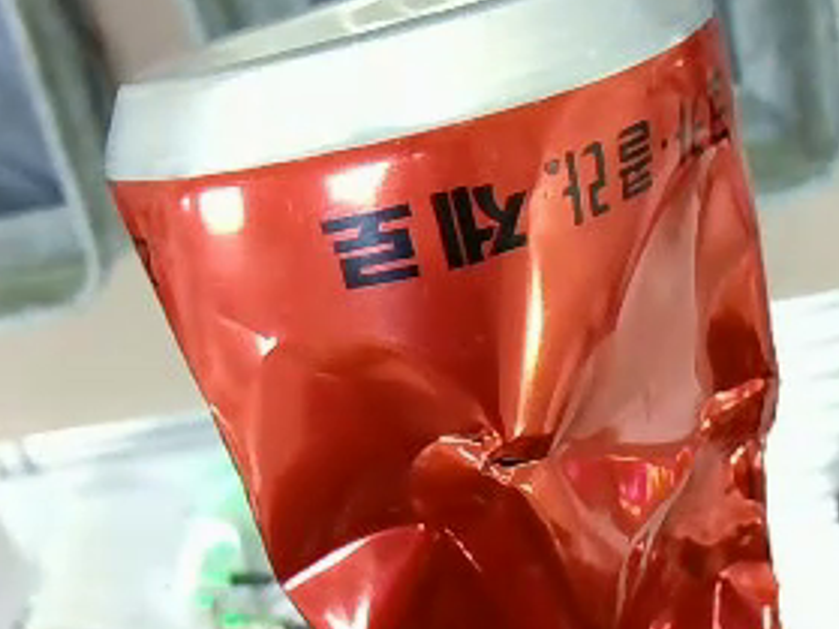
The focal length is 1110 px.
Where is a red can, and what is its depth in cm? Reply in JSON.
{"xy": [437, 212], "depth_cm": 8.5}
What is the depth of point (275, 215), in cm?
8.5
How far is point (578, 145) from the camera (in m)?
0.09
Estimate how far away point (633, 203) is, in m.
0.09
